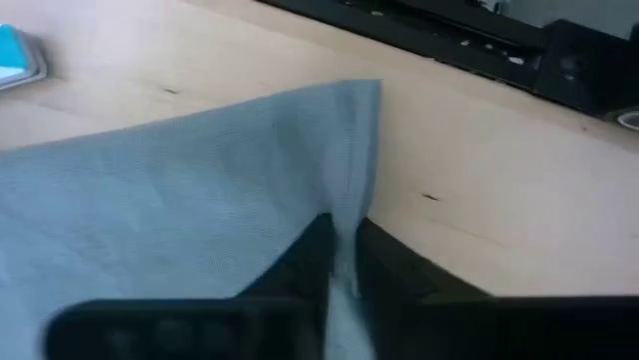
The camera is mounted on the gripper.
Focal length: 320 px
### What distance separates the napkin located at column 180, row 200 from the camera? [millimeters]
The napkin located at column 180, row 200 is at a depth of 120 millimeters.

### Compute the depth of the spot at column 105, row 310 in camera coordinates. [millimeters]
From where the picture was taken, the spot at column 105, row 310 is about 35 millimeters away.

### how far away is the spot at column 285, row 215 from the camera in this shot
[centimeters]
The spot at column 285, row 215 lies at roughly 12.0 centimeters from the camera.

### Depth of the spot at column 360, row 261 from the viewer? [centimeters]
The spot at column 360, row 261 sits 8.8 centimeters from the camera.

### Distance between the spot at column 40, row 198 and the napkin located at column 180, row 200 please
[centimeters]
The actual distance between the spot at column 40, row 198 and the napkin located at column 180, row 200 is close to 5.2 centimeters.

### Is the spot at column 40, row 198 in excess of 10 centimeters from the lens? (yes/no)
yes

